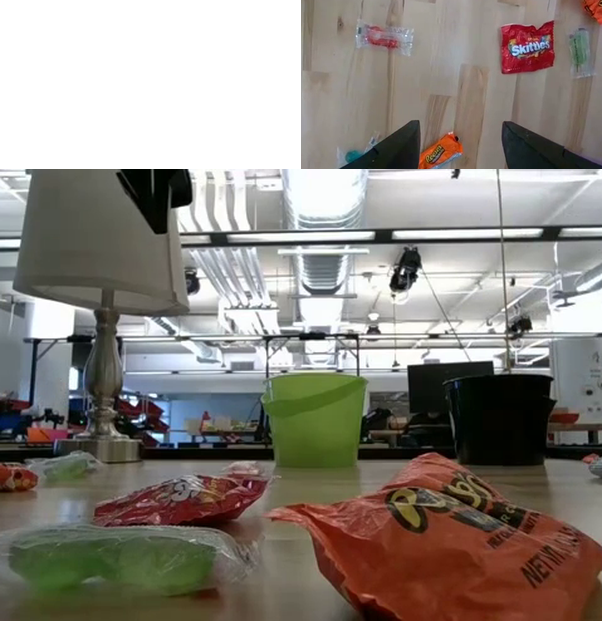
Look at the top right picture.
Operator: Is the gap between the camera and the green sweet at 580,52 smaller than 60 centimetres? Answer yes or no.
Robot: yes
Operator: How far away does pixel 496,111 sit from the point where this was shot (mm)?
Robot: 332 millimetres
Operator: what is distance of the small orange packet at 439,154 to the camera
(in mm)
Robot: 311 millimetres
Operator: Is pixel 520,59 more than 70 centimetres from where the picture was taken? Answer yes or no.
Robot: no
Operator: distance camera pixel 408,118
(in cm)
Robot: 31.6 centimetres
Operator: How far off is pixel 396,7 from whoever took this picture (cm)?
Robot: 30.1 centimetres
